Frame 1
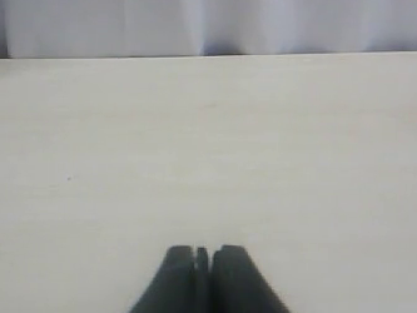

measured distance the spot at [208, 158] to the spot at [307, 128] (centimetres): 10
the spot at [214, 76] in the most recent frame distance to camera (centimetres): 65
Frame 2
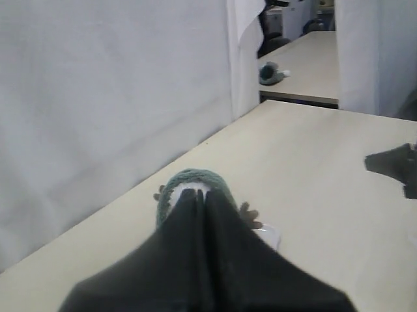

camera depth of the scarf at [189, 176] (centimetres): 57
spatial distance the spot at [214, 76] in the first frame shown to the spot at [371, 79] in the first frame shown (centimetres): 16
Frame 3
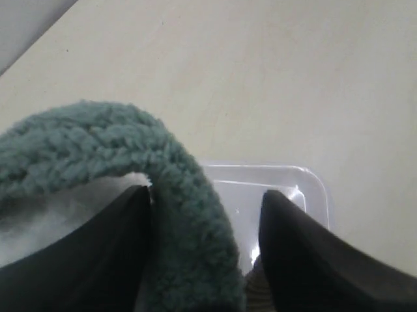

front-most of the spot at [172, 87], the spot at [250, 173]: spot at [250, 173]
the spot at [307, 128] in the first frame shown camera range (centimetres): 56
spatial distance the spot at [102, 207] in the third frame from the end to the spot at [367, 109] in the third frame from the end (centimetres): 28
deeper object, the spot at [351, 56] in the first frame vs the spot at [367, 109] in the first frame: spot at [351, 56] in the first frame
